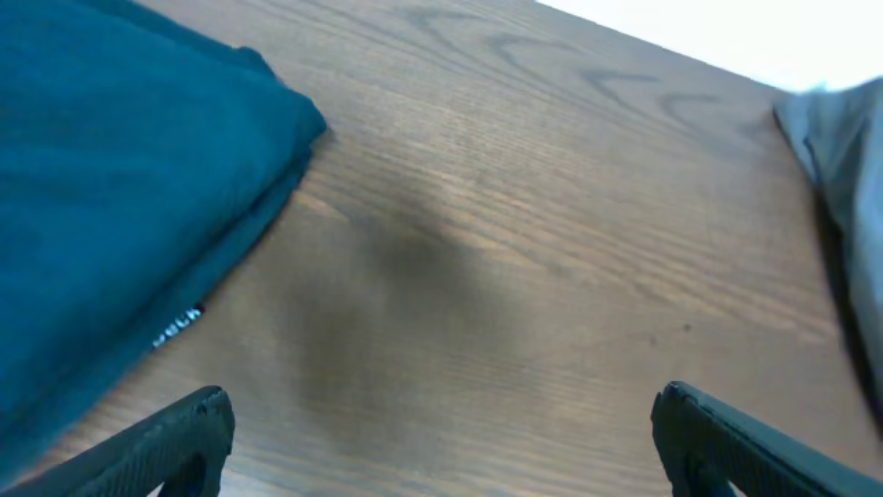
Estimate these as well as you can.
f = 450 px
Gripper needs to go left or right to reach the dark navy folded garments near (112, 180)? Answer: left
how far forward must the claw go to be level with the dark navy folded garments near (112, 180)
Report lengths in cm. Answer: 12
